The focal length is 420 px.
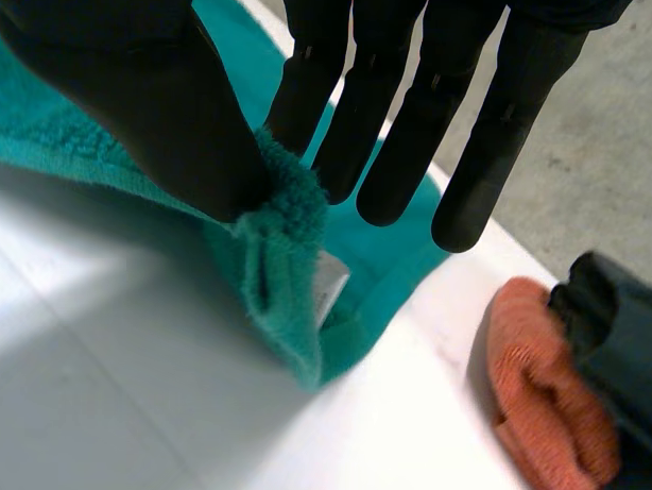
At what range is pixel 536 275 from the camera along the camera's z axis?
520mm

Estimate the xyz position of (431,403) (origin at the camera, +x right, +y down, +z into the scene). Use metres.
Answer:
(0.052, 0.078, 0.207)

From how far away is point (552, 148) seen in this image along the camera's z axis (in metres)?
0.533

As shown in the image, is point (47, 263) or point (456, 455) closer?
point (47, 263)

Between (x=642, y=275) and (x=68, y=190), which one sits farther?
(x=642, y=275)

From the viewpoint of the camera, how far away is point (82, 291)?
0.134m

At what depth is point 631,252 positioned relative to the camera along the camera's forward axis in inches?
20.49

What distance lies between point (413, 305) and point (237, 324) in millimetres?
133

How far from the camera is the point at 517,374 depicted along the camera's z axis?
20.9 cm

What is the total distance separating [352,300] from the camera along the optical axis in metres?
0.223

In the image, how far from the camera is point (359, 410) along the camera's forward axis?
0.175 metres

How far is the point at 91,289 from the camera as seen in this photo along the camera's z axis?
136 mm

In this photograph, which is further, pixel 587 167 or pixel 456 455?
pixel 587 167

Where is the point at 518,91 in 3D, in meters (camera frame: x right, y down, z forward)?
(0.052, -0.042, 0.112)

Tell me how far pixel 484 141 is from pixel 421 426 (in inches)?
5.27

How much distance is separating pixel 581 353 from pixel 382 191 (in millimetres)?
133
